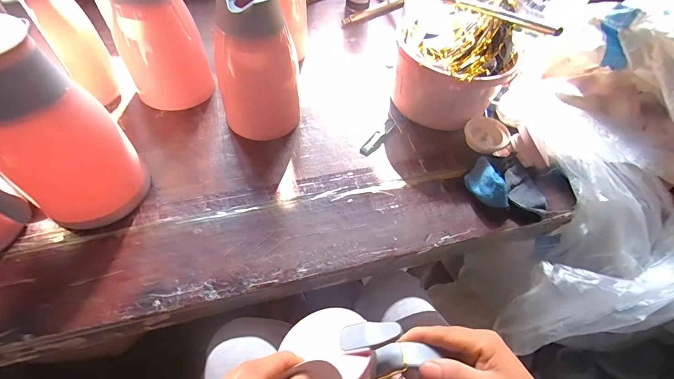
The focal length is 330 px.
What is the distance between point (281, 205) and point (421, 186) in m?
0.24

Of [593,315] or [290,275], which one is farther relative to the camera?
[593,315]

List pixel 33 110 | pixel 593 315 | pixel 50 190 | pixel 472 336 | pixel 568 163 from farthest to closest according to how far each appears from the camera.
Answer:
pixel 568 163 > pixel 593 315 > pixel 50 190 > pixel 33 110 > pixel 472 336

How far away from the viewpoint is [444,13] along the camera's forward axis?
2.387ft

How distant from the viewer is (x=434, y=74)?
0.54 m

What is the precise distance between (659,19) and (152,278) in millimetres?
992

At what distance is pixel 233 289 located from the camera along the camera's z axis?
17.14 inches

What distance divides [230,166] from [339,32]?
48.3cm

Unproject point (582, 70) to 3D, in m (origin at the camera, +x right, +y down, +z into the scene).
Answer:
(0.487, -0.236, 0.652)

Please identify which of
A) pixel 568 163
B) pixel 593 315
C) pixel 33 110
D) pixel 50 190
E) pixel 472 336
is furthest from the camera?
pixel 568 163

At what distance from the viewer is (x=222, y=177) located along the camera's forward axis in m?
0.54

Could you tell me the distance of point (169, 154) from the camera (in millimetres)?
557

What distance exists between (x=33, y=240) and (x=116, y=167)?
0.505ft

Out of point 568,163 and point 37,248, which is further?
point 568,163

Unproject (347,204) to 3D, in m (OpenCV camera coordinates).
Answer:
(0.016, 0.024, 0.529)

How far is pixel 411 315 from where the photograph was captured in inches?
18.75

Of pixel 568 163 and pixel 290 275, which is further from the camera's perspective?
pixel 568 163

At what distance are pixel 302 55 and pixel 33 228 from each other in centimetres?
57.9

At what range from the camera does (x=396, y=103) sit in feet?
2.18

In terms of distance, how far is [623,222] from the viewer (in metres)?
0.52

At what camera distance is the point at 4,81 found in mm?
324

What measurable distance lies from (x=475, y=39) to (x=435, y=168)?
0.785 ft

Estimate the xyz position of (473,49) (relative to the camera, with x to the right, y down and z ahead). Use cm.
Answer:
(24.1, -24.9, 58.4)
